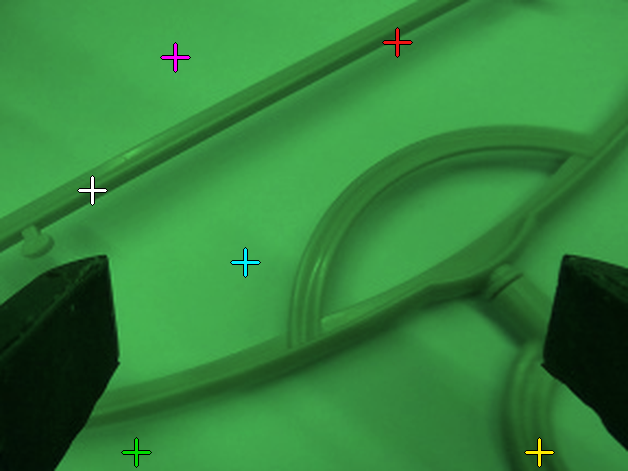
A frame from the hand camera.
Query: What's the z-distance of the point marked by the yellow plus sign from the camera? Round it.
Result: Roughly 12 centimetres
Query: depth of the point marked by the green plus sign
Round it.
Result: Roughly 13 centimetres
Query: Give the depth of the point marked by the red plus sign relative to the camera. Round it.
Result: Roughly 21 centimetres
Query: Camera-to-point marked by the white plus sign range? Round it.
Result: Roughly 18 centimetres
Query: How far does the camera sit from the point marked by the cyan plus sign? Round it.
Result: Roughly 16 centimetres
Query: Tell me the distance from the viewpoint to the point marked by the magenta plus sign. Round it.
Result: Roughly 22 centimetres
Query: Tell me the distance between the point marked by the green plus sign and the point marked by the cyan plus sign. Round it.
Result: Roughly 7 centimetres
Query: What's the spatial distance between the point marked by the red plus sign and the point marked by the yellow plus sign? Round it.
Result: Roughly 17 centimetres
